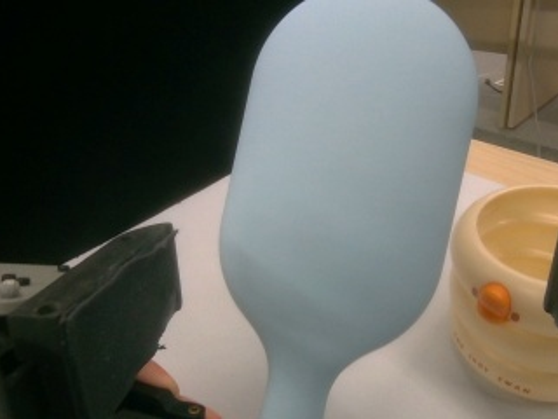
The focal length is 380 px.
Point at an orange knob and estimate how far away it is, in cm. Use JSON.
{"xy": [494, 295], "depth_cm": 18.6}
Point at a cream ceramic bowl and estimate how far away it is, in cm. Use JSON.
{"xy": [520, 353], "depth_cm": 20.2}
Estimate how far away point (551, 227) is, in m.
0.242
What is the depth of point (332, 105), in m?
0.108
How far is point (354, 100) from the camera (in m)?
0.108
